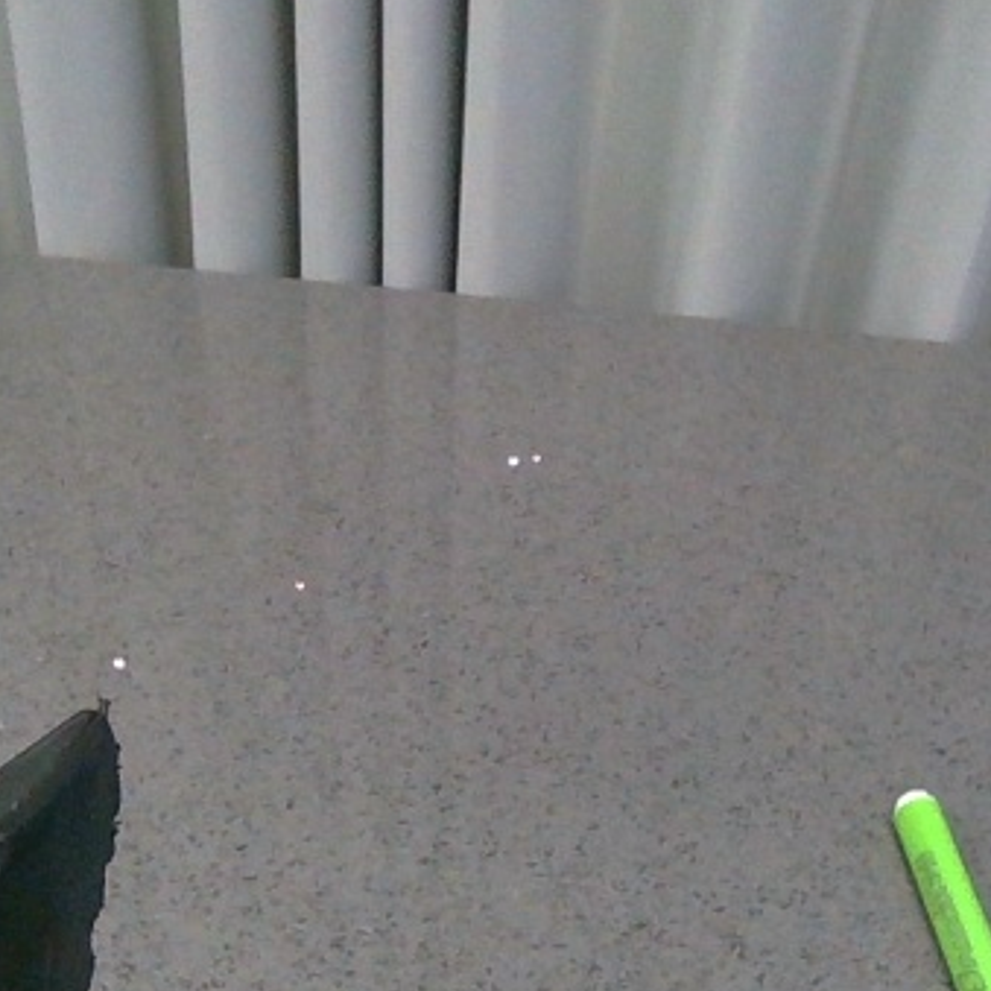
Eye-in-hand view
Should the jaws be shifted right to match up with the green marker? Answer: yes
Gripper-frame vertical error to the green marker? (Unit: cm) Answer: down: 20.1
